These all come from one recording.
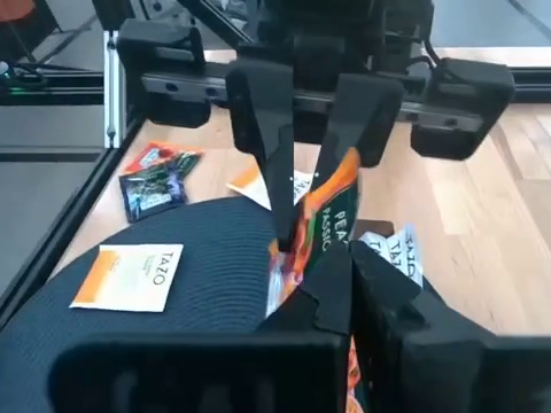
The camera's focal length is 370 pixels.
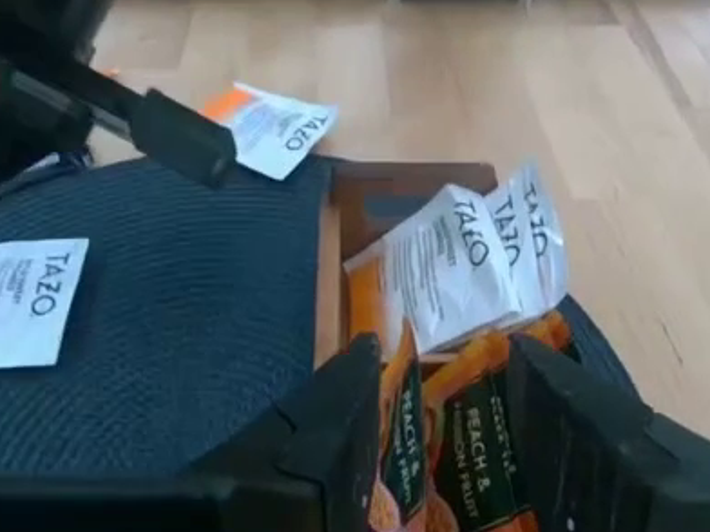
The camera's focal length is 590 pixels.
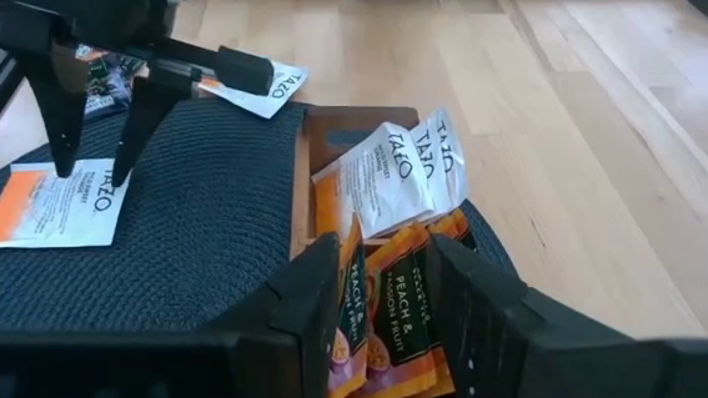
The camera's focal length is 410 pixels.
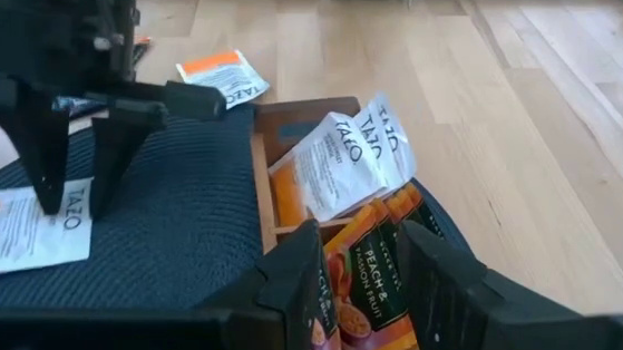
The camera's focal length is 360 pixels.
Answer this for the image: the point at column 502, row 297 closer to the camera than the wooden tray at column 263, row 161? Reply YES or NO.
YES

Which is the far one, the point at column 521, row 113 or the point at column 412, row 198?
The point at column 521, row 113.

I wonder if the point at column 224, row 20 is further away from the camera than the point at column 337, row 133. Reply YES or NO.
YES

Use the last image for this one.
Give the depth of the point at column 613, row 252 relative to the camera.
I'd say 24.5 cm.

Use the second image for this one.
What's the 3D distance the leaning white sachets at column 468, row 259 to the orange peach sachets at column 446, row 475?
Around 8.4 cm, point to point.

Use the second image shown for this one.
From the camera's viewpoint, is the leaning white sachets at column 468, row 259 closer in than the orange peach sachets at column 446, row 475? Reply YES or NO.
NO

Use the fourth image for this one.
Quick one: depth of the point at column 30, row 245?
Approximately 24.3 cm.

